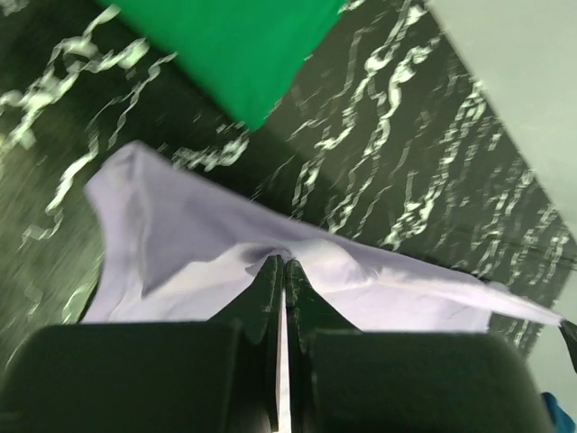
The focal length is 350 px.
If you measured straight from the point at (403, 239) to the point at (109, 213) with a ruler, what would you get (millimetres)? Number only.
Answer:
351
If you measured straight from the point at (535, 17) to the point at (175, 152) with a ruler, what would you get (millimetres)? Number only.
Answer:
362
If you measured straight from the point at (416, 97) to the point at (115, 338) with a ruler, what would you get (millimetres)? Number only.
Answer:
445
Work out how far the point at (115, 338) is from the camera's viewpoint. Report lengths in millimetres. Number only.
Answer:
33
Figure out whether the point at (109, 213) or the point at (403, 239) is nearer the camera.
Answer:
point at (109, 213)
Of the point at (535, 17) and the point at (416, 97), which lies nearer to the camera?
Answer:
point at (535, 17)
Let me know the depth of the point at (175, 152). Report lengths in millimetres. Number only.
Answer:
289
